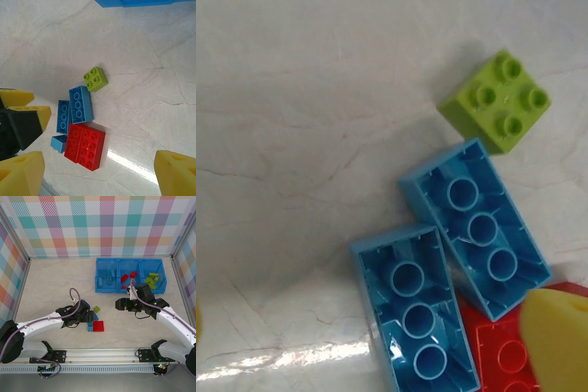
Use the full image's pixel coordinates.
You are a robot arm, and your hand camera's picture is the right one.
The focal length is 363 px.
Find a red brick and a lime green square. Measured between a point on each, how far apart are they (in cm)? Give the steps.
Red brick: at (494, 355), depth ≈ 13.7 cm
Lime green square: at (497, 112), depth ≈ 14.5 cm
Gap across the image ≈ 9.4 cm
Depth gap = 14.5 − 13.7 = 0.8 cm
Distance = √(gap across the image² + depth gap²) = √(9.4² + 0.8²) = 9.4 cm
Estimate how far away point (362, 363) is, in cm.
14.8
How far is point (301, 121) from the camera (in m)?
0.148
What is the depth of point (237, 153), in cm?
14.2
